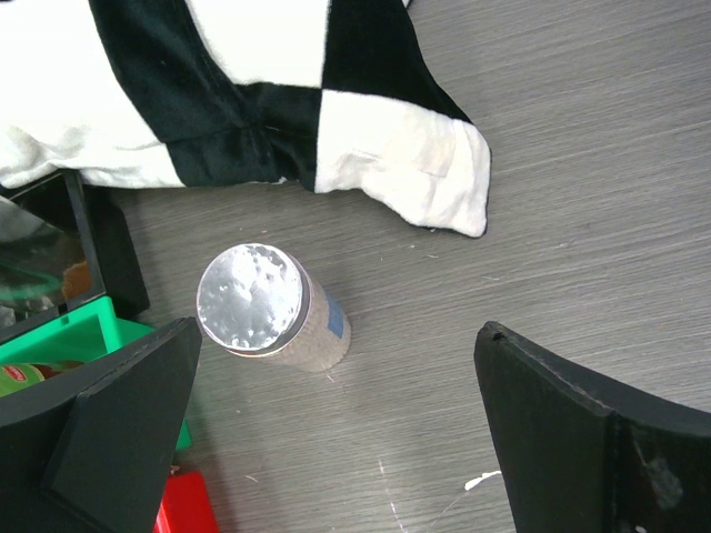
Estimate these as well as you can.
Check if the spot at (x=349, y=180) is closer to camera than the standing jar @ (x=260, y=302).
no
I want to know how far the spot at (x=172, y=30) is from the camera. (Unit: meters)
about 0.274 meters
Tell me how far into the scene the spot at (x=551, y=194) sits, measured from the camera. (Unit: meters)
about 0.383 meters
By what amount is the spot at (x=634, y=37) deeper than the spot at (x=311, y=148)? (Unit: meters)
about 0.094 meters
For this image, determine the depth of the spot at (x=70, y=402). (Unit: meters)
about 0.081 meters
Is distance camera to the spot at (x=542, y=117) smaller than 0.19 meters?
no
